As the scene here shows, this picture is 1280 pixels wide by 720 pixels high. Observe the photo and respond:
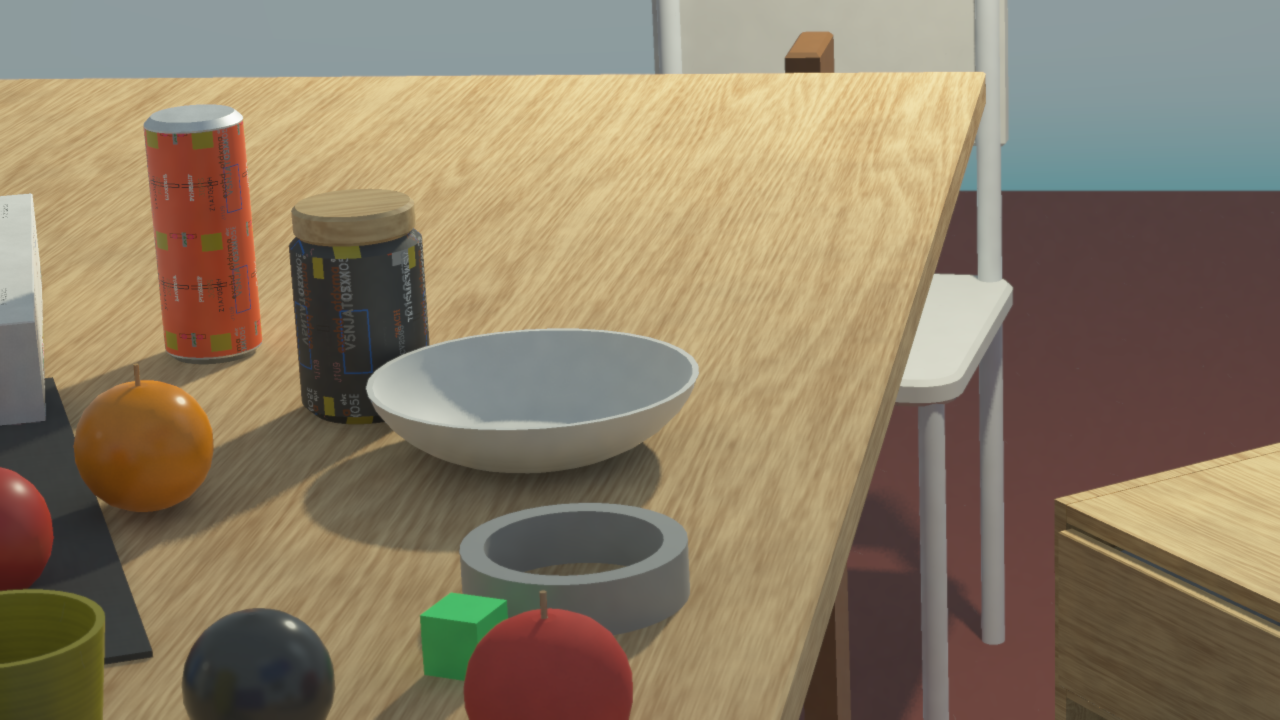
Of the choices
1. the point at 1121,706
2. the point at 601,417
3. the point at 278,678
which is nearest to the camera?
the point at 278,678

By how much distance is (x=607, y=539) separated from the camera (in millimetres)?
1253

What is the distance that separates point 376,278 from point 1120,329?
3.458 m

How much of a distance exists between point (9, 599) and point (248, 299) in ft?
1.879

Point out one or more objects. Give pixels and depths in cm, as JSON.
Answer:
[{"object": "jar", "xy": [354, 295], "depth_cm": 143.1}, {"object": "block", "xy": [457, 632], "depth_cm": 113.6}]

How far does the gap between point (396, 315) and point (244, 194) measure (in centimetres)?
16.1

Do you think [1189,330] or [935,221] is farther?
[1189,330]

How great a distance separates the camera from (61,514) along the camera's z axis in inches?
52.75

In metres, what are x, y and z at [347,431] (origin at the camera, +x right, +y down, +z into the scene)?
(-0.146, 0.036, 1.447)

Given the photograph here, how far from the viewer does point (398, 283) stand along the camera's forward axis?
1.438m

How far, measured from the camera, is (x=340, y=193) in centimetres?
147.1

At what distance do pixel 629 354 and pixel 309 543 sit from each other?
229 mm

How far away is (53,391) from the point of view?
1.524m

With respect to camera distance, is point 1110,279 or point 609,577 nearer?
point 609,577

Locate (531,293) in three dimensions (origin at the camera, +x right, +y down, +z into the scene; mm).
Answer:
(-63, -39, 1674)

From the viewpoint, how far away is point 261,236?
1829 mm

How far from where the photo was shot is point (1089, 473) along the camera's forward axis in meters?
4.104

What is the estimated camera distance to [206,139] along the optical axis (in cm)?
152.9
